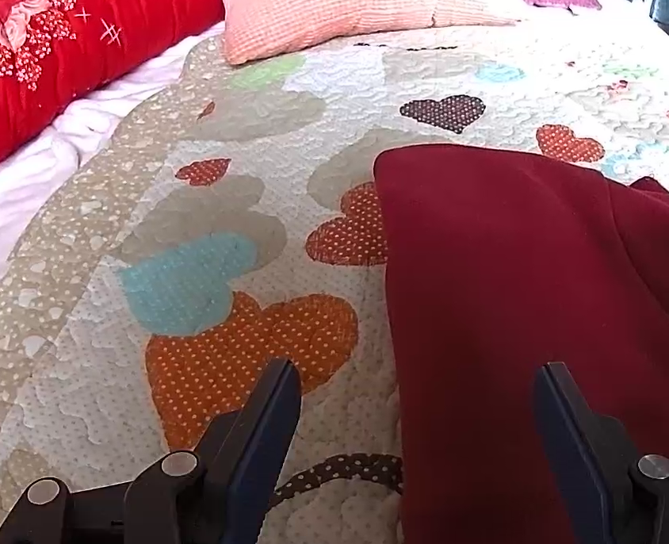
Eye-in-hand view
Operator: What's the depth of the surface at (425, 409) in this frame? No need to be exact.
Robot: Roughly 155 mm
Operator: The surface at (28, 312) closer than 700 mm to the lens? Write 1 for yes and 0 for no.
Robot: 1
Operator: distance from camera to the surface at (82, 10)? No need to be exact.
Robot: Roughly 465 mm
Operator: Depth-wise, which is further back, the surface at (412, 93) or the surface at (360, 295)?
Robot: The surface at (412, 93)
